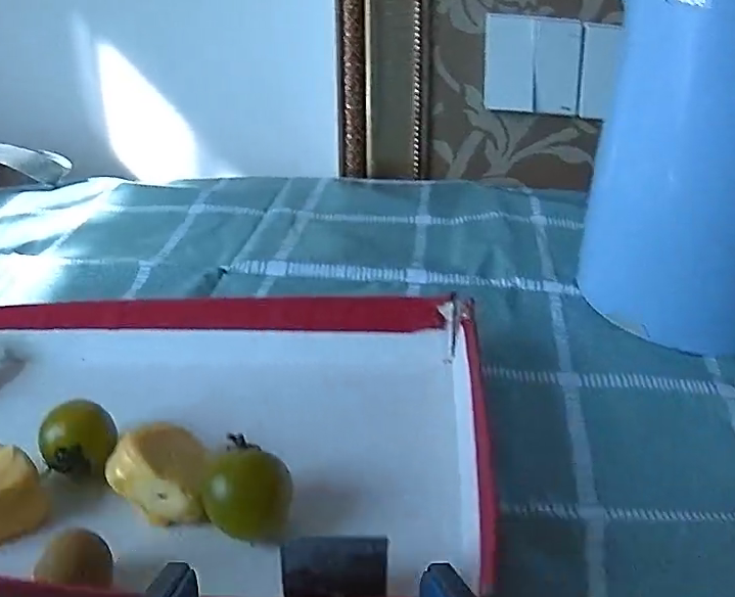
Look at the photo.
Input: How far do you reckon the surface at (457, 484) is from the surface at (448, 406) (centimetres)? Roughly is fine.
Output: Around 5 cm
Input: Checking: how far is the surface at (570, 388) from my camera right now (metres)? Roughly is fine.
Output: Around 0.39 m
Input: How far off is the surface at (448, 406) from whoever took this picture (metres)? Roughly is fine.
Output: Around 0.36 m
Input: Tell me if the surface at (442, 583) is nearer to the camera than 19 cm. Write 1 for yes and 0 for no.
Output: 1
